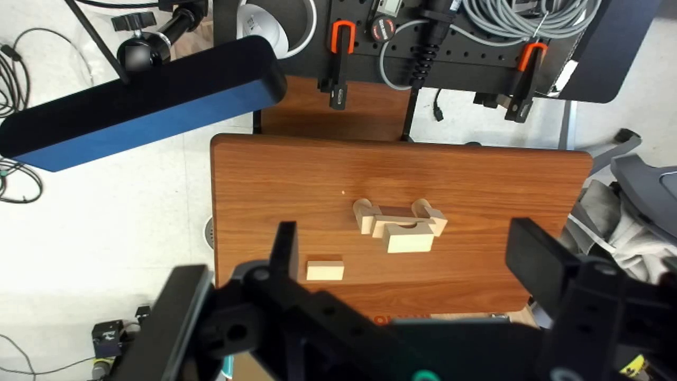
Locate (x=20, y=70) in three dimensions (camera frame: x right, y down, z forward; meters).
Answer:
(-0.922, -0.350, 1.125)

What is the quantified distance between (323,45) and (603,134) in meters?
1.548

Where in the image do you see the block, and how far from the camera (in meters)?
(410,242), 0.549 meters

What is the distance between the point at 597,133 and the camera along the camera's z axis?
1.582 metres

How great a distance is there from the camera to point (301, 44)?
0.493 metres

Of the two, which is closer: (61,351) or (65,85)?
(65,85)

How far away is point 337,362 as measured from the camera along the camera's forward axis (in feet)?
0.259

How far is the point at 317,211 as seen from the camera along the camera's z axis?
24.55 inches

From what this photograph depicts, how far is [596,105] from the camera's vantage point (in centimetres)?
150.7

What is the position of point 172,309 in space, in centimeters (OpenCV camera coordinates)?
(-4.1, 2.9, 9.7)

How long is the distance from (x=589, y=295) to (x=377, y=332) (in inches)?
2.20

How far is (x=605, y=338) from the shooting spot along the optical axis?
8.1cm

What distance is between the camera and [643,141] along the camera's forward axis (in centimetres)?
163.0

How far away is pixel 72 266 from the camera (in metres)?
1.522

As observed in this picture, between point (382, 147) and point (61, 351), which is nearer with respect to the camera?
point (382, 147)

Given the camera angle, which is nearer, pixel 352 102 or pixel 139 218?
pixel 352 102

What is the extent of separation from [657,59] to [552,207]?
121.0 centimetres

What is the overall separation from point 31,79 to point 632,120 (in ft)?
6.994
